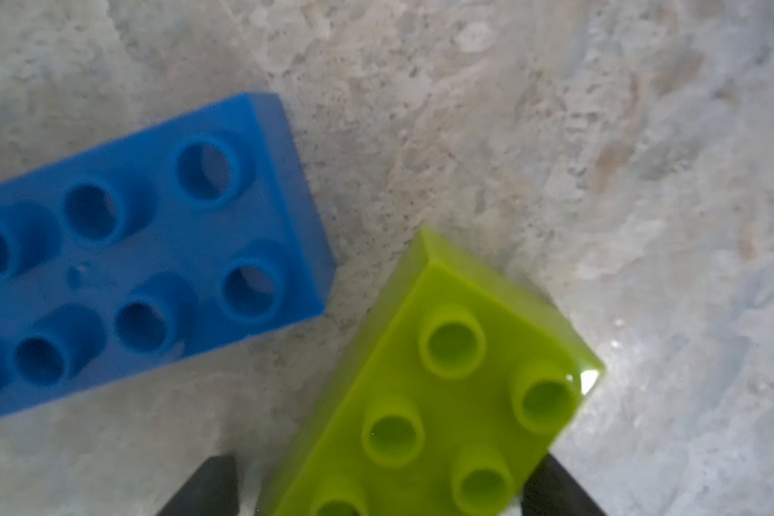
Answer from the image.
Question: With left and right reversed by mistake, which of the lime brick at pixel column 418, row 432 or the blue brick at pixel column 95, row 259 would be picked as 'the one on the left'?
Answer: the lime brick

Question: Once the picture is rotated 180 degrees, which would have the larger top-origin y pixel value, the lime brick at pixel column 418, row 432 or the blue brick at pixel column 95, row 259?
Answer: the blue brick

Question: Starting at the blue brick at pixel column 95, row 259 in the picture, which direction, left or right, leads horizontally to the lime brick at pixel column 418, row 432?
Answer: right

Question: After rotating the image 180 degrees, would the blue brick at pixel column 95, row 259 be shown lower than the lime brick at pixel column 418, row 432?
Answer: yes

